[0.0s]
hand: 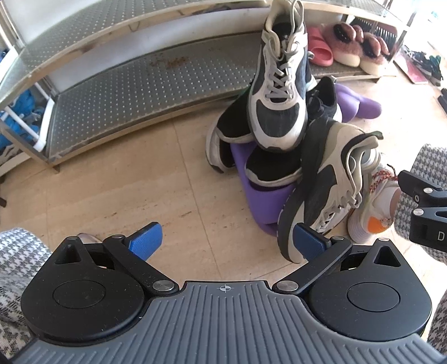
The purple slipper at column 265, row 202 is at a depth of 14.3 inches.
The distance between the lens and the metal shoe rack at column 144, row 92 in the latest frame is 20.8 inches.
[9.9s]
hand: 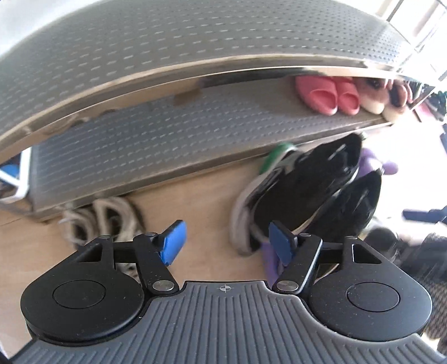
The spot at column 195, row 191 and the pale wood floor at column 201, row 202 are 1.1 inches apart.
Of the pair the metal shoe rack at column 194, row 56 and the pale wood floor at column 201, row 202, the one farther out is the pale wood floor.
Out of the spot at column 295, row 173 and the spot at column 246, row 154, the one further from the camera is the spot at column 246, row 154.
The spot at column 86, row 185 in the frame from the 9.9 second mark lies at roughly 15.5 inches from the camera.
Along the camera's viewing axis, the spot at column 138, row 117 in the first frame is 19.5 inches out.
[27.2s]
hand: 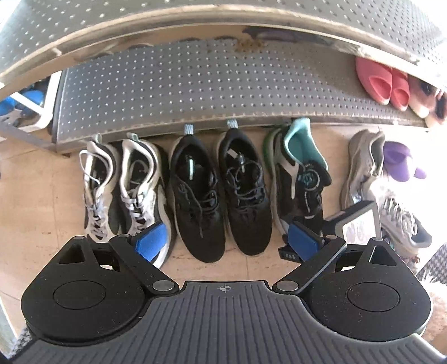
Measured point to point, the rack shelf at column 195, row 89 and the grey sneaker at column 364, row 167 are 16.1 inches apart.
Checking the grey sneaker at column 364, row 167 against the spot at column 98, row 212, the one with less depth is the spot at column 98, row 212.
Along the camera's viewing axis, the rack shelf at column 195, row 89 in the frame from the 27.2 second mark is 15.2 inches out.
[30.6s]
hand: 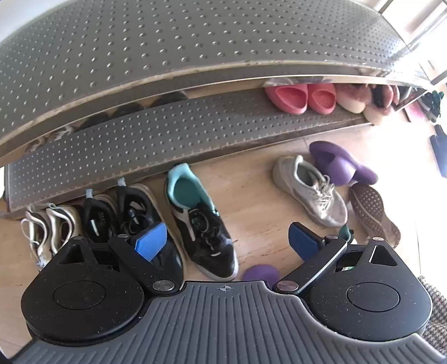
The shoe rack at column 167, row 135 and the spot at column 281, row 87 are 11.5 inches apart.
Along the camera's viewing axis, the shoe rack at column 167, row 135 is 17.4 inches out.
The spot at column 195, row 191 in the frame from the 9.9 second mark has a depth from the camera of 18.5 inches.
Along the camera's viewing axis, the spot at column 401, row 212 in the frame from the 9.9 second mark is 20.2 inches out.
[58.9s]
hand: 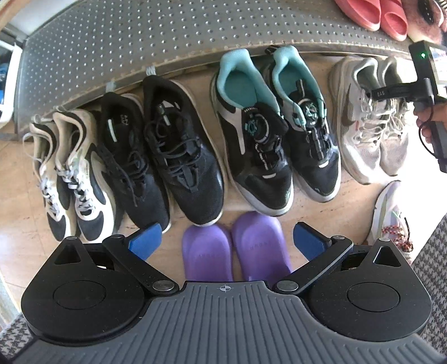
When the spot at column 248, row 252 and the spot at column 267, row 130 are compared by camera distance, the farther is the spot at column 248, row 252.
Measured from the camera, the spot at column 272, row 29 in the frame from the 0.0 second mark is 9.6 inches away.
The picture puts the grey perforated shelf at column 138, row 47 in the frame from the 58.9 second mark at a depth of 11.2 inches.
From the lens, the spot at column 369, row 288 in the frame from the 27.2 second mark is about 2.1 inches away.
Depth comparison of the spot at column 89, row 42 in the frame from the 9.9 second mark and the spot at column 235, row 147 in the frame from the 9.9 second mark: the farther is the spot at column 235, row 147 in the frame from the 9.9 second mark.
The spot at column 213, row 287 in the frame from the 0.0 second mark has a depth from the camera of 2.4 inches.
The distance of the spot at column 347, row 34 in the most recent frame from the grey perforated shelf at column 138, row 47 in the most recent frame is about 15.6 inches.
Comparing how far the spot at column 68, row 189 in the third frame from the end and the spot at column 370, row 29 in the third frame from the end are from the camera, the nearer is the spot at column 370, row 29 in the third frame from the end.
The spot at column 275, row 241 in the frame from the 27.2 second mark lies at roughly 16.8 inches from the camera.
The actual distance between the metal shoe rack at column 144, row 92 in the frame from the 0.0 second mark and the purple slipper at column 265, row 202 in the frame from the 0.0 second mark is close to 17.5 inches.
